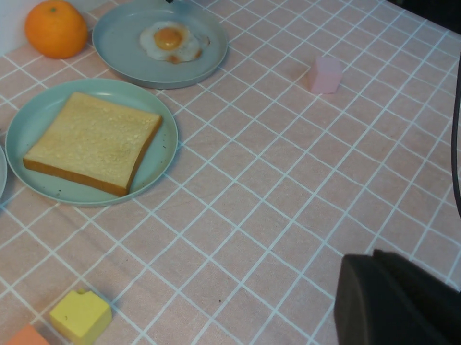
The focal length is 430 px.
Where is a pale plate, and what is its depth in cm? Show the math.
Position in the image: (151, 73)
Edge pixels: (93, 44), (227, 44)
Size in the image = 227 - 93 = 134 px
True size ≈ 18.9 cm
Depth = focal length × true size / size in the image = 430 × 18.9 / 134 = 60.6 cm
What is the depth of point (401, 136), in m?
0.566
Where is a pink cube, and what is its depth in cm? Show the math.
Position in the image: (323, 74)
Edge pixels: (324, 57), (324, 93)
Size in the image = 93 - 57 = 36 px
True size ≈ 4.8 cm
Depth = focal length × true size / size in the image = 430 × 4.8 / 36 = 57.3 cm
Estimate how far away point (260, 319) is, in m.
0.405
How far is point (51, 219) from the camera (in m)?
0.447
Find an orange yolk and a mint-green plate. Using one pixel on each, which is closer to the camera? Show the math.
Orange yolk: at (168, 36), depth ≈ 62.3 cm
Mint-green plate: at (33, 119), depth ≈ 51.7 cm
Comparison: 51.7 < 62.3
Answer: mint-green plate
